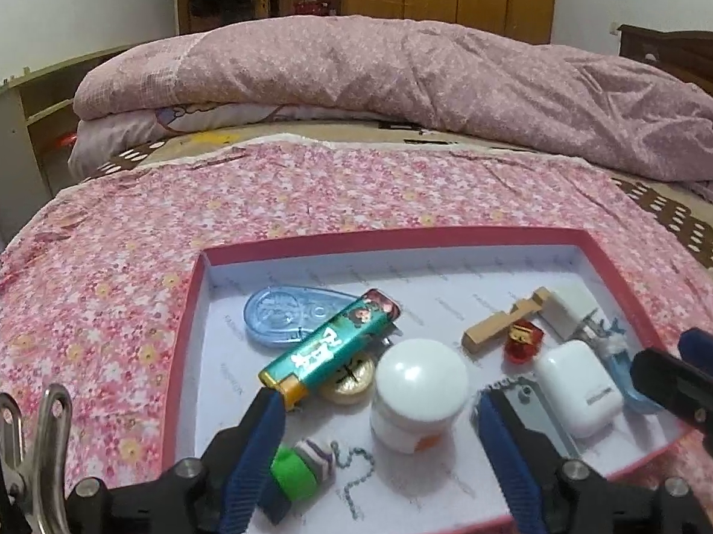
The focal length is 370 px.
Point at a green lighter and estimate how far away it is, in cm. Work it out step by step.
Position in the image: (329, 349)
Edges: (317, 328), (346, 365)
Span in pixels = √((346 − 317)² + (365 − 328)²) = 47 px
Actual span ≈ 2.3 cm
Depth = focal length × actual span ÷ span in pixels = 370 × 2.3 ÷ 47 = 18.1 cm
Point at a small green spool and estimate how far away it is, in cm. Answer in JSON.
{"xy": [298, 470], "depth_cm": 14.2}
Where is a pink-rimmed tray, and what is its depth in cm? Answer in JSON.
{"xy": [202, 304], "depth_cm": 20.8}
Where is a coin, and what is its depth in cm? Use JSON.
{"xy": [350, 386], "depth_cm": 17.8}
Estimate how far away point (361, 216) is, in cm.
30.7
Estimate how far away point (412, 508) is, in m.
0.151
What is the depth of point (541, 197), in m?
0.390
